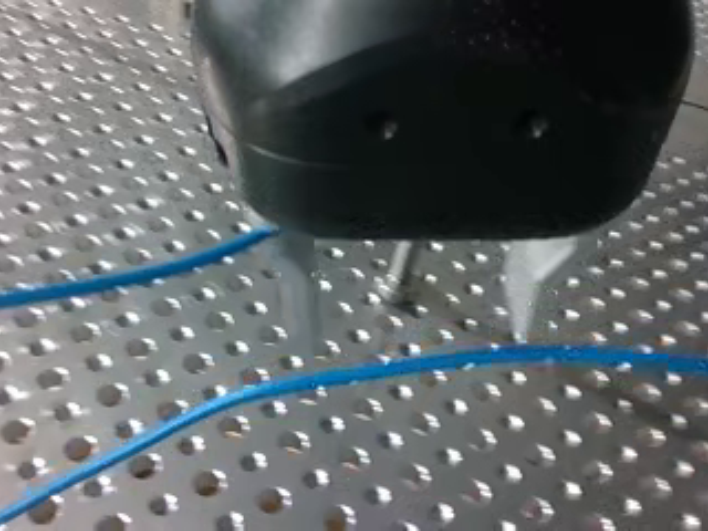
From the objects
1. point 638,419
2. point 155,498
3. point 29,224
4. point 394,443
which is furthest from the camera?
point 29,224

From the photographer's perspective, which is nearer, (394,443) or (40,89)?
(394,443)

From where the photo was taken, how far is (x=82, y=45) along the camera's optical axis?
360mm

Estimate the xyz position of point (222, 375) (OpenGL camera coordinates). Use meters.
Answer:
(-0.044, -0.037, -0.226)

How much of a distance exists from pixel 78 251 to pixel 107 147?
6.9cm

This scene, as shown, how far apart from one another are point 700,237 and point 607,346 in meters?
0.10

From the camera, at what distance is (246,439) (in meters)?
0.21

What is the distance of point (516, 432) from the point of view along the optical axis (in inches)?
8.97

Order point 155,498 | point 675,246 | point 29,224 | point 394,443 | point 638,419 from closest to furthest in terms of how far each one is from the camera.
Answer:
point 155,498 → point 394,443 → point 638,419 → point 29,224 → point 675,246

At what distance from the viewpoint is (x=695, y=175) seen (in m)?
0.36

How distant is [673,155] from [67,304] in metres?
0.32

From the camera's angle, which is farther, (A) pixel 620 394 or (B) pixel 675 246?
(B) pixel 675 246

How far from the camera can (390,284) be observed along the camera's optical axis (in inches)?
10.29

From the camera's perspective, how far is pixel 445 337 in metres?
0.25

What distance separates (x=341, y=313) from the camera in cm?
25.7

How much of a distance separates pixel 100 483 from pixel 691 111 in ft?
1.26

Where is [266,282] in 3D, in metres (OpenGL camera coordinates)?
(-0.034, -0.006, -0.259)

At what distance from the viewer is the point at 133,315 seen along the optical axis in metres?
0.24

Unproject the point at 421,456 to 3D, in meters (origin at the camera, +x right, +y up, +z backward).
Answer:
(0.022, -0.062, -0.216)

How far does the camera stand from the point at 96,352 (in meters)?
0.23

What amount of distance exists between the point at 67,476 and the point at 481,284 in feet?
0.55

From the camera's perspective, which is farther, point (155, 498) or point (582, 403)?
point (582, 403)

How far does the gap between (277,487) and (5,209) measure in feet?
0.52
